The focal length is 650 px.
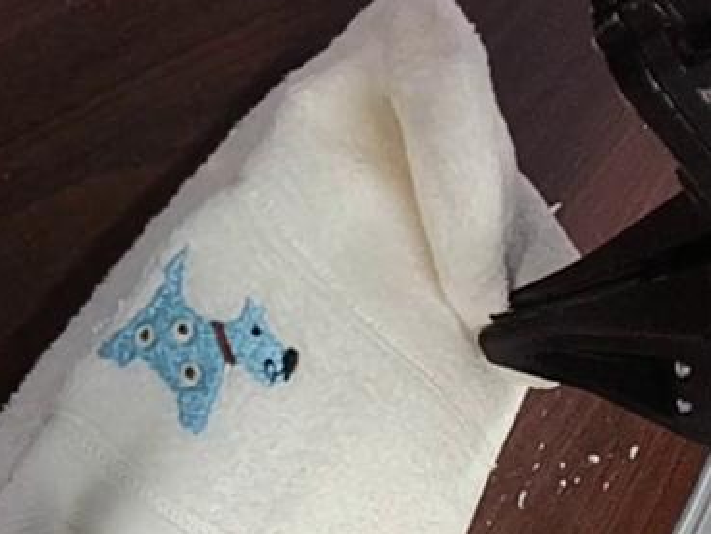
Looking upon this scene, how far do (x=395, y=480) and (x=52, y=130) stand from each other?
13.0 cm

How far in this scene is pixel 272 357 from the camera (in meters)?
0.155

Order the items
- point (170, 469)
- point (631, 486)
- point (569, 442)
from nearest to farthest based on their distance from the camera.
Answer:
1. point (170, 469)
2. point (569, 442)
3. point (631, 486)

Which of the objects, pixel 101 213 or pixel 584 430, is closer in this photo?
pixel 101 213

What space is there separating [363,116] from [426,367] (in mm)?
72

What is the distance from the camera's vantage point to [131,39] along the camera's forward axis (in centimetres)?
15.7

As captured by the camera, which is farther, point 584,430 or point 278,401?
point 584,430

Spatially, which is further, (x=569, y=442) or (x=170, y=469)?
(x=569, y=442)

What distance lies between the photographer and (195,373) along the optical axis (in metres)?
0.141

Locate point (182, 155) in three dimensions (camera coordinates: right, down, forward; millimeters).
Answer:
(-45, -29, 162)

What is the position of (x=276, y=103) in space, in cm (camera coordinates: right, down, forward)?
(-2.0, -4.3, 16.5)

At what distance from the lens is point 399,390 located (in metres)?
0.177

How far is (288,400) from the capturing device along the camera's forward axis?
0.156m

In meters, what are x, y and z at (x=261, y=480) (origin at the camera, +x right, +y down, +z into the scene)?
(-0.022, 0.051, 0.149)

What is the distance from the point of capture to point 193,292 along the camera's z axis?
0.143 meters

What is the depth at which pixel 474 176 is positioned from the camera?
0.536 ft

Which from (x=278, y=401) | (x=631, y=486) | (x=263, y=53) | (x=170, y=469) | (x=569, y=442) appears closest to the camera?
(x=170, y=469)

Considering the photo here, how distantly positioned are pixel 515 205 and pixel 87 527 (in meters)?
0.145

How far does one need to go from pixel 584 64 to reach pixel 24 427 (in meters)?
0.270

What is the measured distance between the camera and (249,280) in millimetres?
152

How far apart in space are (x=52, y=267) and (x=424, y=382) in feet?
0.345

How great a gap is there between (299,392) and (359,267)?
0.120 feet

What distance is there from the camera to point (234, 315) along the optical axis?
0.149 m
